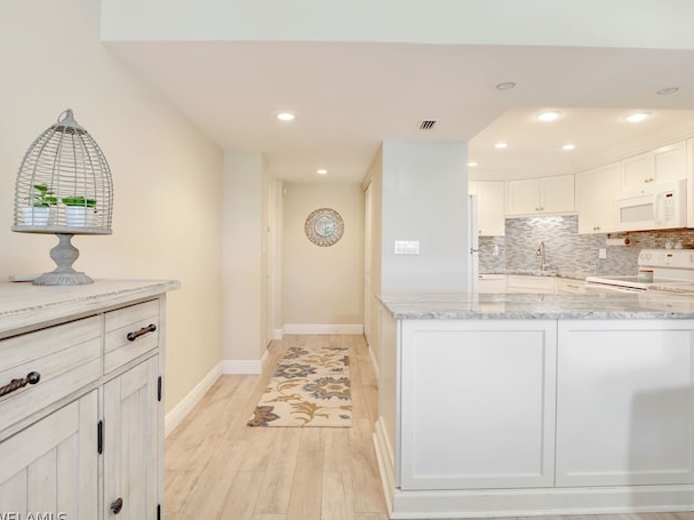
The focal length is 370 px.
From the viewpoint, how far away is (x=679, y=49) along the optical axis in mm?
1846

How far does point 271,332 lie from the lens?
199 inches

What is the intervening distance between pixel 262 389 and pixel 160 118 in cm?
232

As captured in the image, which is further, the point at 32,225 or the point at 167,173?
the point at 167,173

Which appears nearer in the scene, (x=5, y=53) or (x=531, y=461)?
(x=5, y=53)

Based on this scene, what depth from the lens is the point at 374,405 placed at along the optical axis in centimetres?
301

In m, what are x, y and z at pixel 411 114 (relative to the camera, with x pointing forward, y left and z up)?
(2.69, -0.46, 1.05)

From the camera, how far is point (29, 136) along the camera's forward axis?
1.35 m

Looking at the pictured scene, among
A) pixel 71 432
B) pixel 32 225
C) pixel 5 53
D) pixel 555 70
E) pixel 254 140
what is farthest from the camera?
pixel 254 140

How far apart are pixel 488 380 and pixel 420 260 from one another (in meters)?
1.80

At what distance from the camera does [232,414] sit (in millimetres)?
2816

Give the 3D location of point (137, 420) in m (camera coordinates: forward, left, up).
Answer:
(1.13, 0.63, -0.48)

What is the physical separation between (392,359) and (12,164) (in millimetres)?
1739

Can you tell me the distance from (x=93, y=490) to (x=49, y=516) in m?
0.15

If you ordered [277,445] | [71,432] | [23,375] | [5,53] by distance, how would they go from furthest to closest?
[277,445] → [5,53] → [71,432] → [23,375]

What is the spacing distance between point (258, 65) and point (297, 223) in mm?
3641

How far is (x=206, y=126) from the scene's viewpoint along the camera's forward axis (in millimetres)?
2927

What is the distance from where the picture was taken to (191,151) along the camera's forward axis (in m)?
2.86

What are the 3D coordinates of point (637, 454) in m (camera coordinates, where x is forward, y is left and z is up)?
(1.80, -1.37, -0.92)

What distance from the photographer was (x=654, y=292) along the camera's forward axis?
271cm

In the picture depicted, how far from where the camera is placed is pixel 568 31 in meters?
1.79

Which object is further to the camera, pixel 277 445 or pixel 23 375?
pixel 277 445

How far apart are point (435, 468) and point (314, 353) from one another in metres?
2.88
